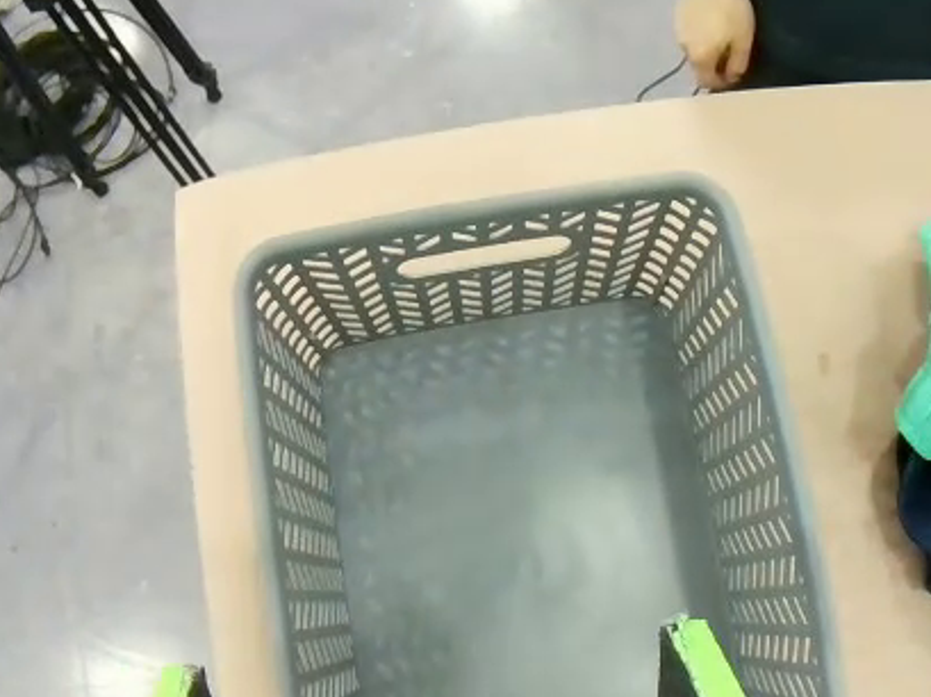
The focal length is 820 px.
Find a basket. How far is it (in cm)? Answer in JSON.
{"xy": [526, 452], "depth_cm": 44.5}
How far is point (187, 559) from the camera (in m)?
1.324
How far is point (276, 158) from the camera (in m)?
1.482
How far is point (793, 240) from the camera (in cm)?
46.8
